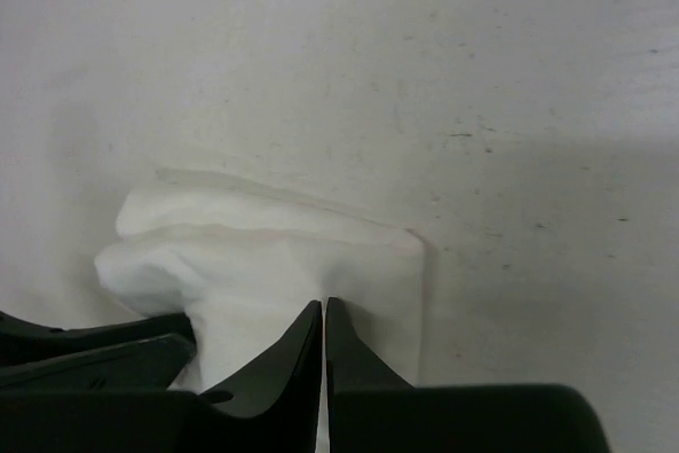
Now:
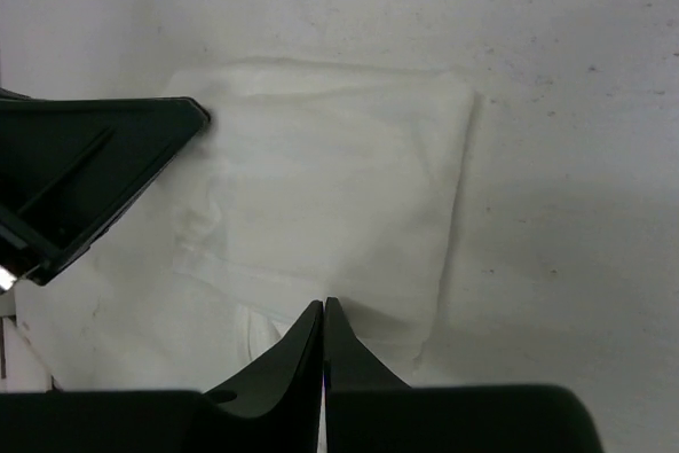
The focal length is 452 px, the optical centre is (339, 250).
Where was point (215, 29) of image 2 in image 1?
[163, 154]
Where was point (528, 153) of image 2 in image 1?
[488, 305]
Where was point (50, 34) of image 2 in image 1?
[7, 143]
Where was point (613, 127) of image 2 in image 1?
[568, 288]
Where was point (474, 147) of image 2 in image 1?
[434, 294]
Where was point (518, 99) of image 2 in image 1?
[470, 251]
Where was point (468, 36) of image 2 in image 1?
[411, 184]
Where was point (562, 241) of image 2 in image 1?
hidden
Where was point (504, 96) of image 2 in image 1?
[456, 247]
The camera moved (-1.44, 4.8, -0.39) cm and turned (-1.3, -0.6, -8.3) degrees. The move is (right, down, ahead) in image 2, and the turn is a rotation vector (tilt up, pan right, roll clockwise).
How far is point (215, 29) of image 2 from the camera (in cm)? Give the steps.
In image 1: (163, 154)
Lens distortion: small
Without the rotation = (163, 154) rotated by (1.3, 0.6, 8.3) degrees = (184, 119)
Parallax in y = 119 - 29 = 90 px
Pixels from centre = 119 - 250 = -131 px
Depth = (focal length * move down - pixels from centre * move ahead) / parallax = (452 * 4.8 - (-131) * (-0.39)) / 90 = (2169.6 - 51.09) / 90 = 2118.51 / 90 = 23.5 cm
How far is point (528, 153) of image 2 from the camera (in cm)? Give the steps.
In image 1: (488, 305)
Lens distortion: small
Without the rotation = (488, 305) rotated by (1.3, 0.6, 8.3) degrees = (484, 316)
Parallax in y = 316 - 153 = 163 px
Pixels from centre = 316 - 250 = 66 px
Depth = (focal length * move down - pixels from centre * move ahead) / parallax = (452 * 4.8 - 66 * (-0.39)) / 163 = (2169.6 - (-25.74)) / 163 = 2195.34 / 163 = 13.5 cm
